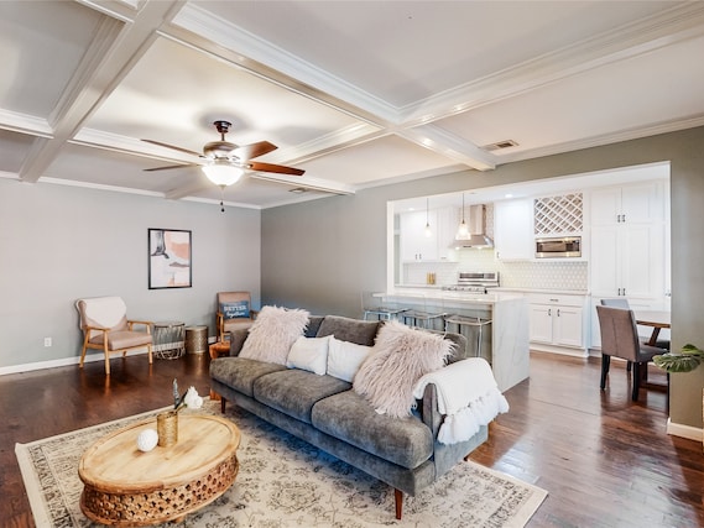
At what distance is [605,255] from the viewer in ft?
19.4

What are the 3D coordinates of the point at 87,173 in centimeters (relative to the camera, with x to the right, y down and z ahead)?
(-342, -117, 471)

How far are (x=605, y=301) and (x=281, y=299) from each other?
4982 millimetres

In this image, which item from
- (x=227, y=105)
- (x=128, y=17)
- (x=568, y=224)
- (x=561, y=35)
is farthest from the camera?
(x=568, y=224)

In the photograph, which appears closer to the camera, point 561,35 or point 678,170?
point 561,35

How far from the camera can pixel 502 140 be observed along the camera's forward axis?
142 inches

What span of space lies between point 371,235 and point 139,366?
3723mm

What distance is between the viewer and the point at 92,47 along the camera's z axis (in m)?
2.00

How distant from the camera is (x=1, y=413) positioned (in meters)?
3.35

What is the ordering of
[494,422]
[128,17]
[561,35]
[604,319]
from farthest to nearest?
[604,319], [494,422], [561,35], [128,17]

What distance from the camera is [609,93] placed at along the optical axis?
269 centimetres

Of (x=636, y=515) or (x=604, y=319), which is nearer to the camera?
(x=636, y=515)

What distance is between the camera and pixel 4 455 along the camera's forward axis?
2595mm

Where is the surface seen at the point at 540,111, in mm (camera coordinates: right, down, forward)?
(1447, -1177, 2984)

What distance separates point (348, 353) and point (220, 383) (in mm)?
1303

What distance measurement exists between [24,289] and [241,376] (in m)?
3.77

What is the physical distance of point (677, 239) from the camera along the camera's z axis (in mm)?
3218

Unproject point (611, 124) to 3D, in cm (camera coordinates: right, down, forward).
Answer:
(216, -117, 325)

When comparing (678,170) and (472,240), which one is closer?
(678,170)

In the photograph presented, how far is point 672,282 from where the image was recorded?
326 centimetres

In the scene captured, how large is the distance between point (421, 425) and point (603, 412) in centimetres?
256

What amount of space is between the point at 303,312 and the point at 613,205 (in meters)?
5.05

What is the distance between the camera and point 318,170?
4.73 metres
